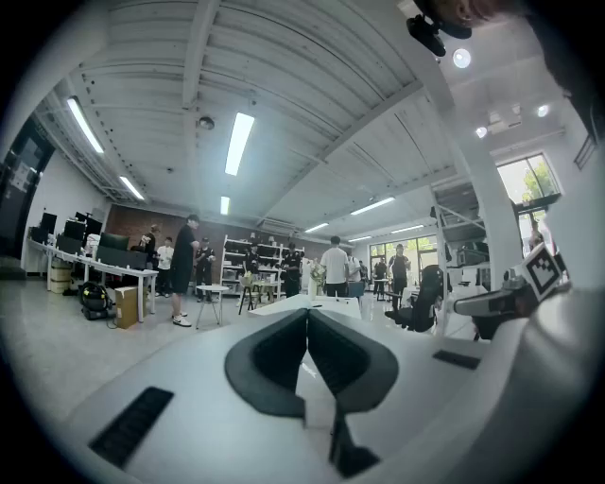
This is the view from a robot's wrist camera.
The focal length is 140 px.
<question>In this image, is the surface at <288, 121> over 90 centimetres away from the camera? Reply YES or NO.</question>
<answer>YES</answer>
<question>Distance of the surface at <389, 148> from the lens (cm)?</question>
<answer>190.5 centimetres</answer>
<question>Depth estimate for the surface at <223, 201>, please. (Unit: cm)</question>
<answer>307.9 centimetres</answer>
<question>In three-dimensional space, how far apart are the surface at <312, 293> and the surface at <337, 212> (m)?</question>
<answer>3.726 metres</answer>
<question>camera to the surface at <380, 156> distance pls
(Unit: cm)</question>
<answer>211.1 centimetres</answer>
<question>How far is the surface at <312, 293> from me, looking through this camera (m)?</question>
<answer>1.177 metres</answer>
